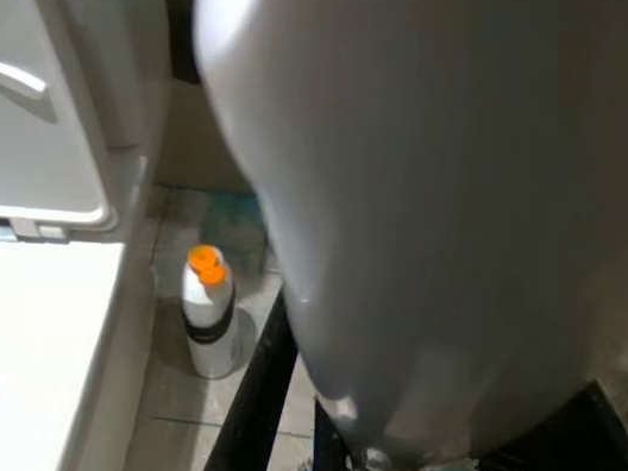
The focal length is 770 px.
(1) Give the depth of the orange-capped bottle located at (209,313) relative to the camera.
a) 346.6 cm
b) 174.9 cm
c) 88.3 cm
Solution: c)
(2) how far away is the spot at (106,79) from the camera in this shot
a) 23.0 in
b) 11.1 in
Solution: a)
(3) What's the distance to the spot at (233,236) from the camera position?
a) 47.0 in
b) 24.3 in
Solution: a)
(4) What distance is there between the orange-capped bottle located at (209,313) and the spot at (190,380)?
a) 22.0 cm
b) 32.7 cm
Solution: a)
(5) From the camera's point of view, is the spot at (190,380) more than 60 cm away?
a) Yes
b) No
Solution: a)
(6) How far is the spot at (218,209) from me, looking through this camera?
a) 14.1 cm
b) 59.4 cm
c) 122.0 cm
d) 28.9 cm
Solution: c)
